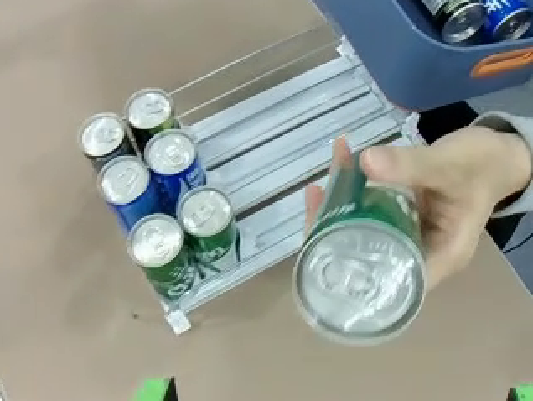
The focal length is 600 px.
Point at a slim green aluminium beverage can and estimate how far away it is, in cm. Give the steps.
Position in the image: (155, 245)
Edges: (145, 270), (183, 240)
Size in the image = sqrt((183 - 145)^2 + (270 - 240)^2) = 48 px
Real size: about 4.5 cm
Depth = focal length * real size / size in the image = 600 * 4.5 / 48 = 56.2 cm
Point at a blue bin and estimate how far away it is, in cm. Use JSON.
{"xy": [423, 78], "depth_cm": 48.1}
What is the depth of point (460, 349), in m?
0.662
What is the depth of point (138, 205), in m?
0.569
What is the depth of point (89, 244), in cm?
68.5
